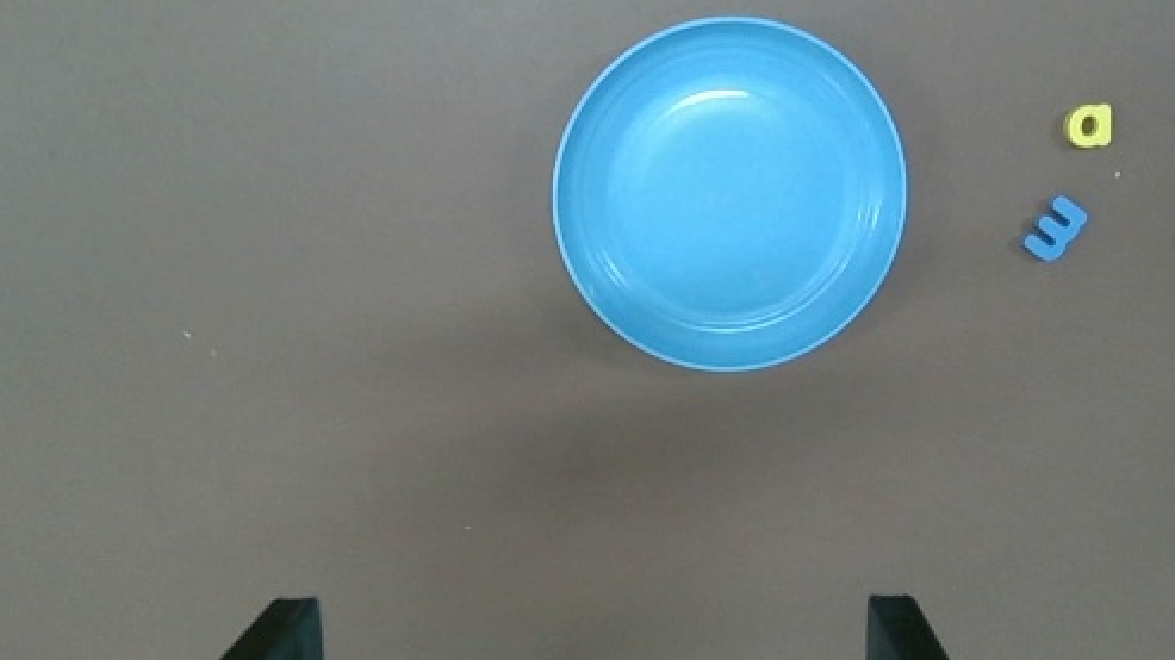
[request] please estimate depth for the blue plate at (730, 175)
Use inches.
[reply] 20.8 in
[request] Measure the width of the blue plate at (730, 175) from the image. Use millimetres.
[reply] 195 mm
